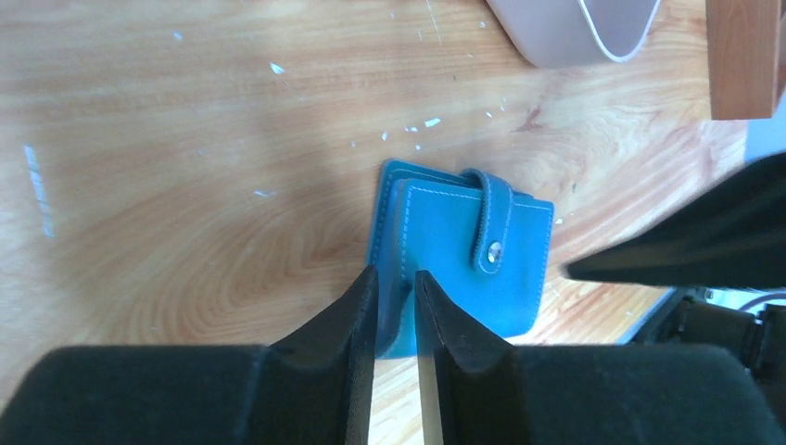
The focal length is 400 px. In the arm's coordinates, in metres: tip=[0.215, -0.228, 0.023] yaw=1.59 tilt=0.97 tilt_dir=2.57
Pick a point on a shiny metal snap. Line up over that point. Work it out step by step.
Shiny metal snap: at (495, 249)
Going straight down, the gripper lands at: (398, 276)
Gap right in the picture ≈ 0.048 m
Gap up in the picture ≈ 0.006 m
Picture right, in the arm's axes = (cos(yaw), sin(yaw)) = (cos(1.59), sin(1.59)) = (-0.019, 1.000)
Picture up, in the arm's axes = (-sin(yaw), cos(yaw)) = (-1.000, -0.019)
Move = gap right × picture right + gap up × picture up = 0.048 × (-0.019, 1.000) + 0.006 × (-1.000, -0.019) = (-0.007, 0.048) m
New position = tip + move = (0.215, -0.228) + (-0.007, 0.048) = (0.208, -0.180) m
Distance to move = √((-0.007)² + 0.048²) = 0.049 m
Lined up before the move (within 0.02 m)? 0.049 ≥ 0.02, so no
